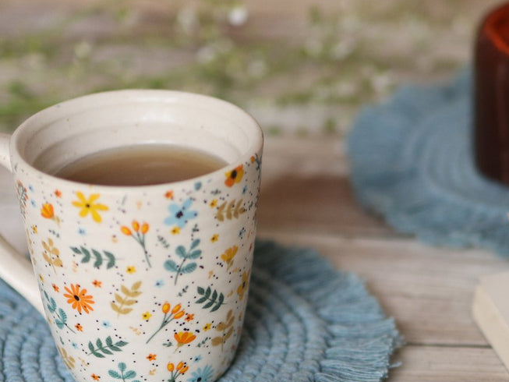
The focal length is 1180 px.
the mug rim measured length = 9 cm
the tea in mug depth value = 43 cm
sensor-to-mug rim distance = 44 cm
